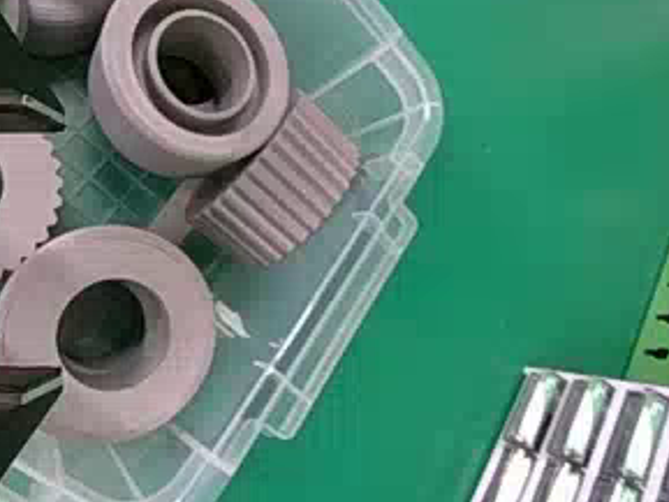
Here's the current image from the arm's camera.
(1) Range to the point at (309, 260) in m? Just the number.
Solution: 0.264
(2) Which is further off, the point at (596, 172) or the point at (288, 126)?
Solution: point at (596, 172)
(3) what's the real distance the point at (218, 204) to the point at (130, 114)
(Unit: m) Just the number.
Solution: 0.065
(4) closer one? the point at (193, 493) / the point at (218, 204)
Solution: point at (193, 493)
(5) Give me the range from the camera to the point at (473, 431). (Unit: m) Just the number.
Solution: 0.482
